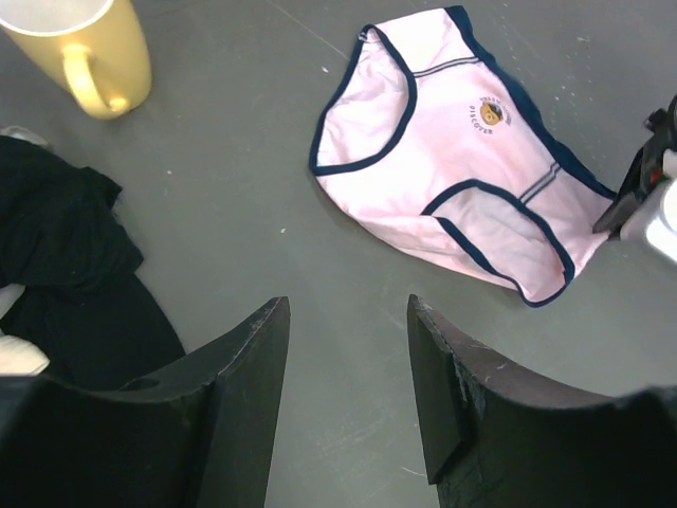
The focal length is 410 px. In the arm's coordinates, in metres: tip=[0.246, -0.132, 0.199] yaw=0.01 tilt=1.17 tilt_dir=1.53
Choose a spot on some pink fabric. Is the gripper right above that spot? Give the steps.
Pink fabric: pixel (467, 134)
Spot straight below the gripper: (325, 346)
Error right in the picture ~ 0.128 m
Error up in the picture ~ 0.191 m
Picture right, in the arm's axes = (cos(yaw), sin(yaw)) = (cos(0.01), sin(0.01)) = (1.000, 0.010)
Picture up, in the arm's axes = (-sin(yaw), cos(yaw)) = (-0.010, 1.000)
Move = error right * picture right + error up * picture up = 0.128 * (1.000, 0.010) + 0.191 * (-0.010, 1.000) = (0.126, 0.192) m
Goal = tip + move = (0.246, -0.132) + (0.126, 0.192) = (0.372, 0.060) m
Distance to move = sqrt(0.126**2 + 0.192**2) = 0.230 m
Lined up (within 0.02 m)? 0.230 >= 0.02, so no
